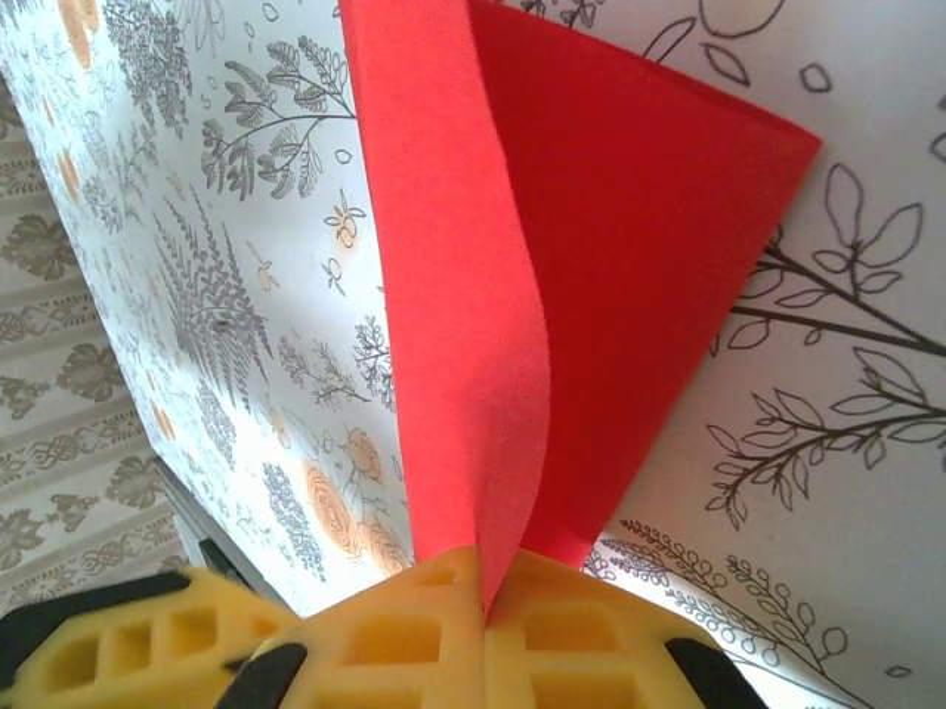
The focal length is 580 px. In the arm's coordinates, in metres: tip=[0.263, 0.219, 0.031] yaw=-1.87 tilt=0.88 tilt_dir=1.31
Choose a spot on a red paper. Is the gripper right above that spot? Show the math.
Red paper: at (580, 203)
Where the gripper would land: (539, 536)
Gap right in the picture ≈ 0.006 m
Gap up in the picture ≈ 0.059 m
Picture right, in the arm's axes = (cos(yaw), sin(yaw)) = (cos(-1.87), sin(-1.87)) = (-0.295, -0.956)
Picture up, in the arm's axes = (-sin(yaw), cos(yaw)) = (0.956, -0.295)
Move = gap right · picture right + gap up · picture up = 0.006 · (-0.295, -0.956) + 0.059 · (0.956, -0.295) = (0.055, -0.023) m
Target = tip + move = (0.263, 0.219) + (0.055, -0.023) = (0.318, 0.196) m
Distance to move = √(0.055² + (-0.023)²) = 0.060 m
Lined up (within 0.02 m)? 0.060 ≥ 0.02, so no
